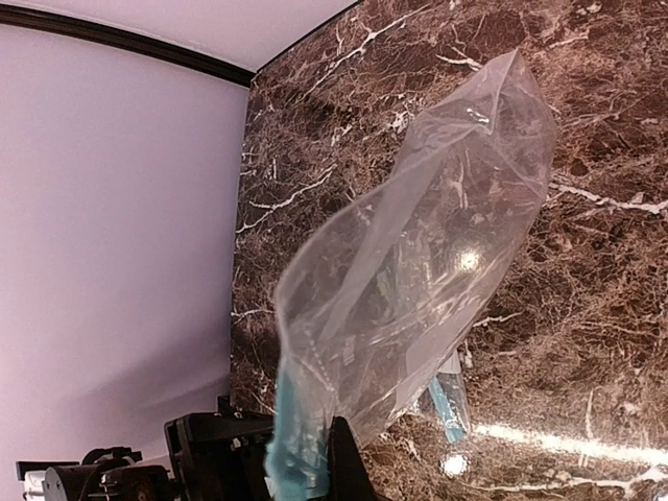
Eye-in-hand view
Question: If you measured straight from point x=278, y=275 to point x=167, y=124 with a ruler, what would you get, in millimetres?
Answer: About 393mm

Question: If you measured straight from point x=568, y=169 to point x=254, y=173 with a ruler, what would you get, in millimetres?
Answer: About 535mm

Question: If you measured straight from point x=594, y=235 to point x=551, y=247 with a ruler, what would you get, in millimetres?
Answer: About 41mm

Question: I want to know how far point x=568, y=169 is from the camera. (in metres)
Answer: About 0.256m

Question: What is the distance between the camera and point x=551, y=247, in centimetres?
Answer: About 26.6cm

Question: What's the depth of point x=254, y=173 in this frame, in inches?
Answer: About 25.9in

